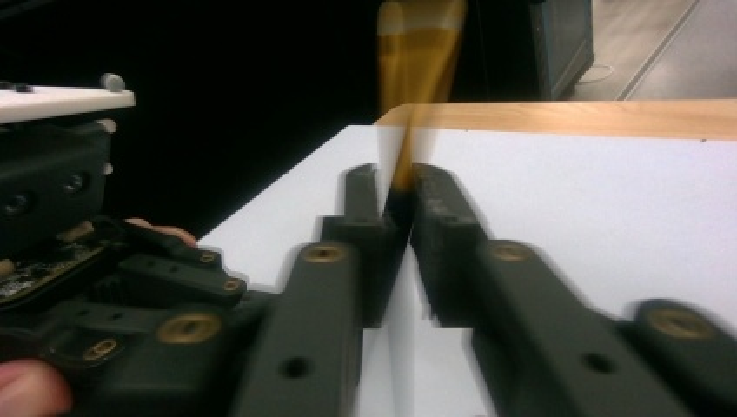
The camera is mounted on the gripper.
Query: Find the depth of the surface at column 232, row 297. (in m)
Result: 0.123
Query: How far does the camera sit from the surface at column 631, row 54, in m?
Result: 1.897
Query: Check if the surface at column 576, row 153 is closer to camera than the surface at column 600, row 275. (yes/no)
Result: No
Query: Does the camera see the surface at column 275, row 197 from a shorter distance than the surface at column 47, row 145? (yes/no)
Result: No
